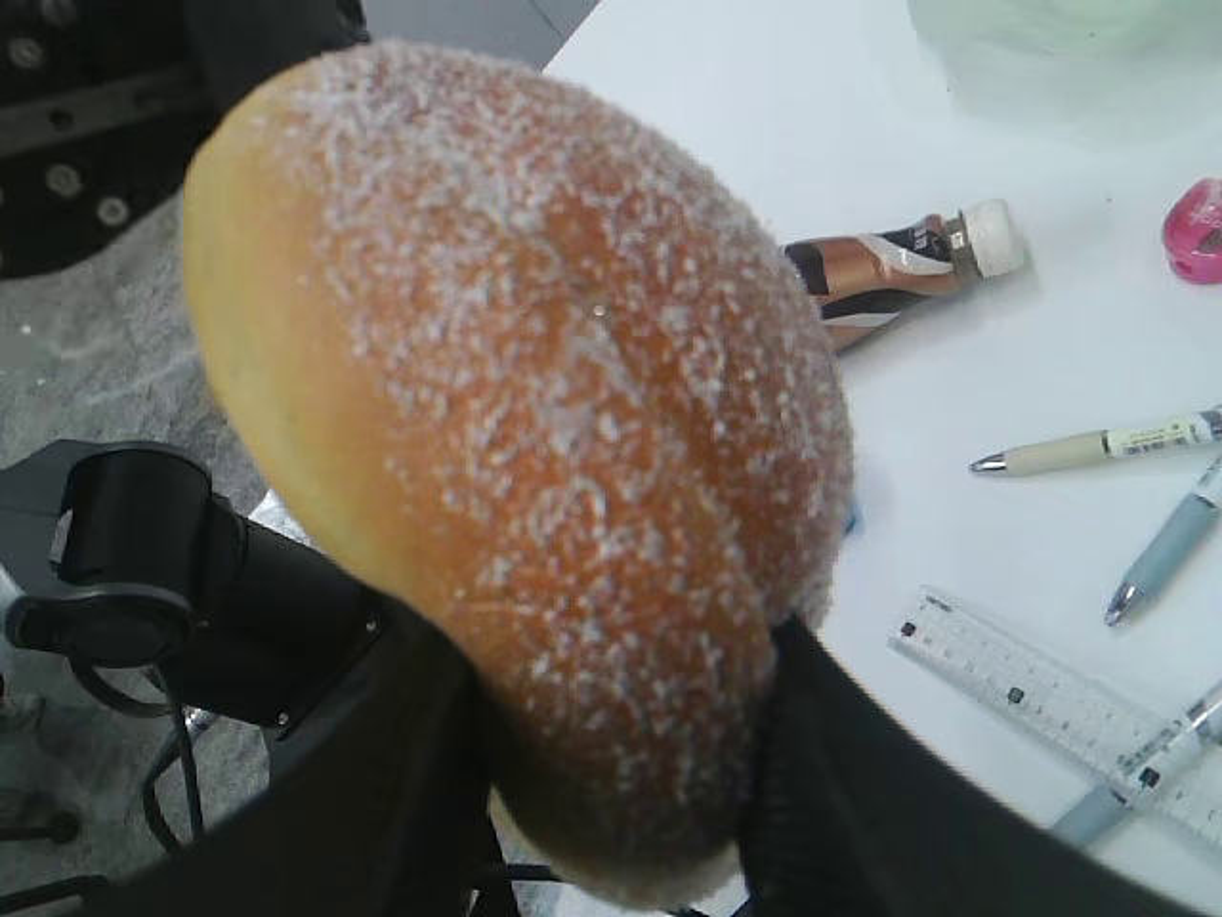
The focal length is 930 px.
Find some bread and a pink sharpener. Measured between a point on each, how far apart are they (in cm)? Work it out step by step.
Bread: at (524, 367), depth ~ 8.5 cm
Pink sharpener: at (1194, 220), depth ~ 37.6 cm
Gap across the image ~ 25.0 cm
Depth gap = 37.6 - 8.5 = 29.1 cm
Total distance = sqrt(gap across the image**2 + depth gap**2) = sqrt(25.0**2 + 29.1**2) = 38.4 cm
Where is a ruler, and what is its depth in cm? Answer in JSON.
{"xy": [1083, 721], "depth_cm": 33.3}
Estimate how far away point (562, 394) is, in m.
0.085
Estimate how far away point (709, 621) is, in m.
0.087
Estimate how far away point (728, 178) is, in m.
0.588
